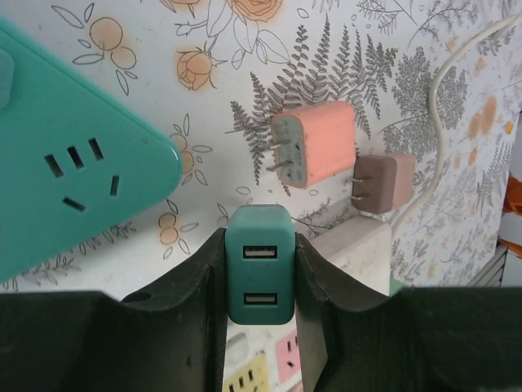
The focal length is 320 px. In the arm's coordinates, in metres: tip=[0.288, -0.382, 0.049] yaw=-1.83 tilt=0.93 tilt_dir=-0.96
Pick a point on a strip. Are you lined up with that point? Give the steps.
Strip: pixel (254, 371)
Going straight down, the gripper lands at: (218, 220)
Error right in the image ≈ 0.003 m
Error up in the image ≈ -0.083 m
Image right, in the arm's axes = (cos(yaw), sin(yaw)) = (cos(-1.83), sin(-1.83)) = (-0.256, -0.967)
Image up, in the arm's axes = (-sin(yaw), cos(yaw)) = (0.967, -0.256)
Move = error right * image right + error up * image up = 0.003 * (-0.256, -0.967) + (-0.083) * (0.967, -0.256) = (-0.081, 0.018) m
Goal = tip + move = (0.288, -0.382) + (-0.081, 0.018) = (0.207, -0.364) m
Length of the move = sqrt((-0.081)^2 + 0.018^2) = 0.083 m
Lined up (within 0.02 m)? 0.083 >= 0.02, so no
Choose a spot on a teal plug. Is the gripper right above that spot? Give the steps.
Teal plug: pixel (258, 276)
Going straight down, the gripper lands at: (218, 220)
Error right in the image ≈ -0.022 m, after correcting for the viewing angle (in raw pixels, the point is right of the landing spot)
Error up in the image ≈ -0.004 m
Image right, in the arm's axes = (cos(yaw), sin(yaw)) = (cos(-1.83), sin(-1.83)) = (-0.256, -0.967)
Image up, in the arm's axes = (-sin(yaw), cos(yaw)) = (0.967, -0.256)
Move = error right * image right + error up * image up = -0.022 * (-0.256, -0.967) + (-0.004) * (0.967, -0.256) = (0.002, 0.022) m
Goal = tip + move = (0.288, -0.382) + (0.002, 0.022) = (0.290, -0.360) m
Length of the move = sqrt(0.002^2 + 0.022^2) = 0.022 m
Lined up (within 0.02 m)? 0.022 >= 0.02, so no
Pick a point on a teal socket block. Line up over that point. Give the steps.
Teal socket block: pixel (65, 188)
Going straight down, the gripper lands at: (218, 220)
Error right in the image ≈ -0.076 m
Error up in the image ≈ 0.033 m
Image right, in the arm's axes = (cos(yaw), sin(yaw)) = (cos(-1.83), sin(-1.83)) = (-0.256, -0.967)
Image up, in the arm's axes = (-sin(yaw), cos(yaw)) = (0.967, -0.256)
Move = error right * image right + error up * image up = -0.076 * (-0.256, -0.967) + 0.033 * (0.967, -0.256) = (0.051, 0.065) m
Goal = tip + move = (0.288, -0.382) + (0.051, 0.065) = (0.339, -0.317) m
Length of the move = sqrt(0.051^2 + 0.065^2) = 0.083 m
Lined up to begin with (within 0.02 m)? 0.083 >= 0.02, so no
